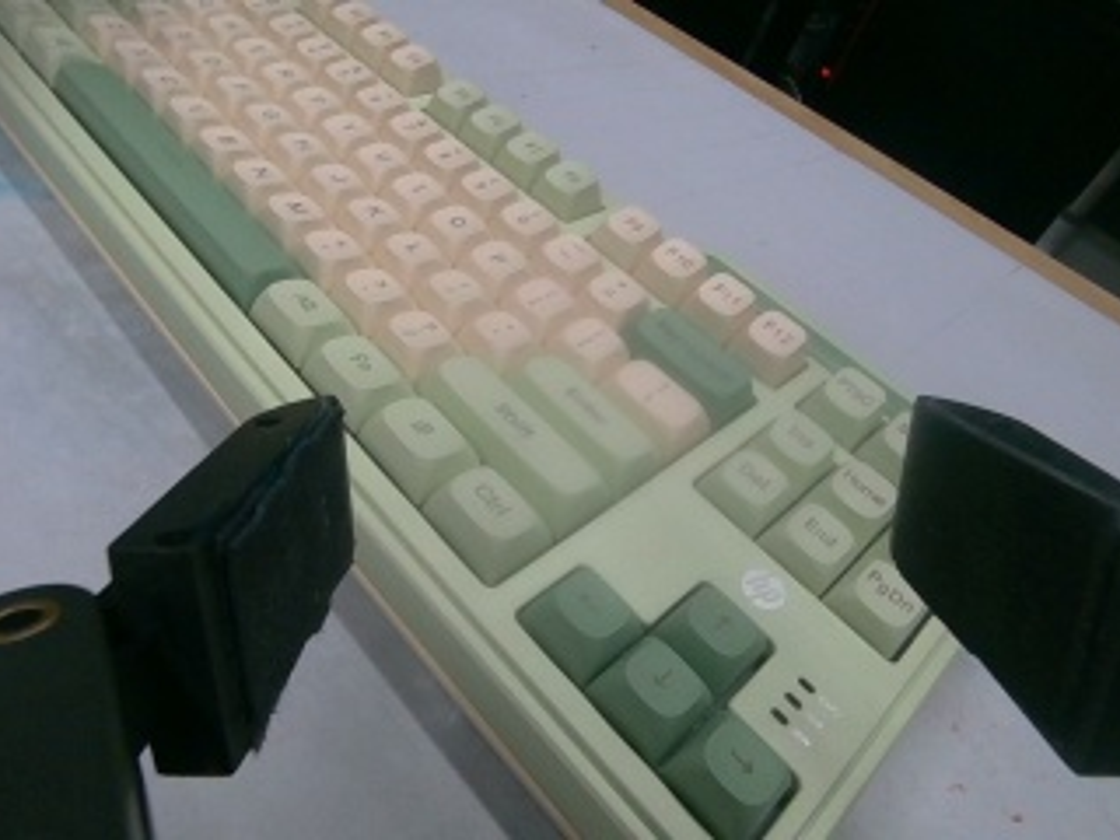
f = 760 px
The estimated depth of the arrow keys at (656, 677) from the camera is 14 centimeters.
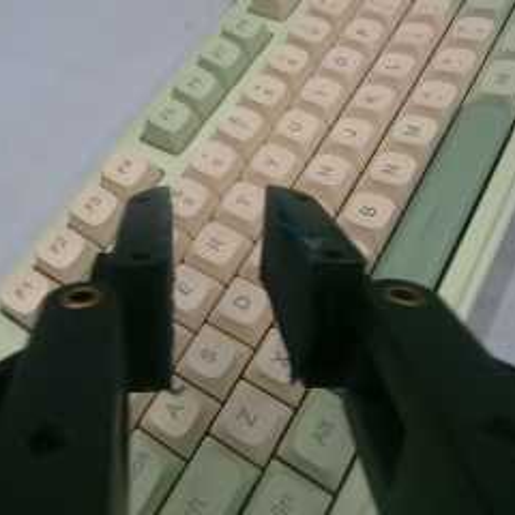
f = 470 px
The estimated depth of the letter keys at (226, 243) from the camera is 15 centimeters.
